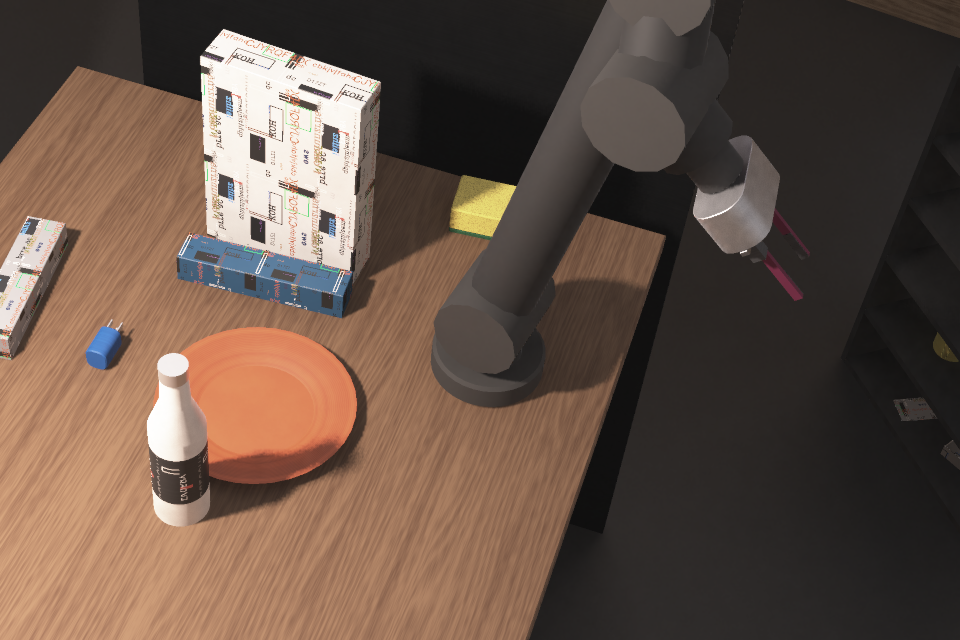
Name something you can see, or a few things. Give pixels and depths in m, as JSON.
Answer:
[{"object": "bottle", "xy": [178, 447], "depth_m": 1.643}]

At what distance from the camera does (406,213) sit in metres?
2.097

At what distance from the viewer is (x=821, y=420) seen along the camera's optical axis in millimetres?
3182

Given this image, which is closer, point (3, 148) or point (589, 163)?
point (589, 163)

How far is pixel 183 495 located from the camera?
170.3 cm

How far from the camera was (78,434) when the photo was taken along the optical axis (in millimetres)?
1812

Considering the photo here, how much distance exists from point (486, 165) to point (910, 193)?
0.937 metres

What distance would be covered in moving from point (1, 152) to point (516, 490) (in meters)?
2.026

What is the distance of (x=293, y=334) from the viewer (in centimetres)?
191.8

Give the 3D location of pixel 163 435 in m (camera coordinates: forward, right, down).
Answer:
(1.637, -0.317, 0.116)

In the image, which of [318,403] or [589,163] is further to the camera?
[318,403]

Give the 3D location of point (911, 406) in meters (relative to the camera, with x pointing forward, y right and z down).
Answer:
(3.209, 0.847, 0.170)

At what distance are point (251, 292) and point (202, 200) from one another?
17.8cm

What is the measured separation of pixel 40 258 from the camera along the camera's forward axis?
1933 millimetres

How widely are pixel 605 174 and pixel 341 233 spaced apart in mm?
422

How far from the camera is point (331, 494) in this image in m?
1.791

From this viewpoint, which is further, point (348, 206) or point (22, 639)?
point (348, 206)

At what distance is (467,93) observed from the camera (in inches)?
91.51
